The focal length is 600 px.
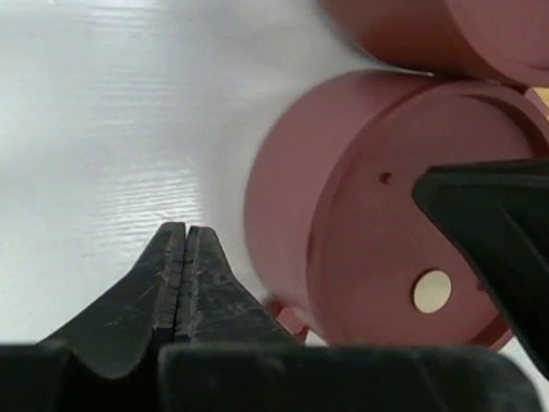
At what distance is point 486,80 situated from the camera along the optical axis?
266mm

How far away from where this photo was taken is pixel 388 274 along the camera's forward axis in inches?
10.90

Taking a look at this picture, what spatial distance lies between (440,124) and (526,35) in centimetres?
4.9

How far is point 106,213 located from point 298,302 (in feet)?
0.316

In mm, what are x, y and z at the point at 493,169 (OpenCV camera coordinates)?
(68, -12, 196)

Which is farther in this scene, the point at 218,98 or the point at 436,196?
the point at 218,98

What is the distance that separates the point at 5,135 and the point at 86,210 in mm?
49

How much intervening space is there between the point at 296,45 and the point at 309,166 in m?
0.069

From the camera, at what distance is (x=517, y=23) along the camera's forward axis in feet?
0.766

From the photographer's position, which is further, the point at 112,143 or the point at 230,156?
the point at 230,156

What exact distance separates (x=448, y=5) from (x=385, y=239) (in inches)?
4.15

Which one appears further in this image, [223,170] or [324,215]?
[223,170]

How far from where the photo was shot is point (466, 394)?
0.034 m

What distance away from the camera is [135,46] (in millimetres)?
257

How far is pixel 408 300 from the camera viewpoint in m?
0.286

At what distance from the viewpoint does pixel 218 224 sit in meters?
0.300

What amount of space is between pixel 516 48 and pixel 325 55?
9.5 cm

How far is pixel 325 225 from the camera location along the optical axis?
0.254 meters

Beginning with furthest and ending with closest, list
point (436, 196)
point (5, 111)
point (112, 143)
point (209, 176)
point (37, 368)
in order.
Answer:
point (209, 176) > point (112, 143) > point (5, 111) > point (436, 196) > point (37, 368)

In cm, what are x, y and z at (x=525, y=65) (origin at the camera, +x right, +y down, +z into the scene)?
(9.6, -5.5, 23.9)

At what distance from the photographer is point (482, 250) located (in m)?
0.201

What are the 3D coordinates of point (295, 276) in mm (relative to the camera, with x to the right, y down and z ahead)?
(8, 30, 265)

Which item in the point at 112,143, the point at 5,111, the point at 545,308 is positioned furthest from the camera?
the point at 112,143
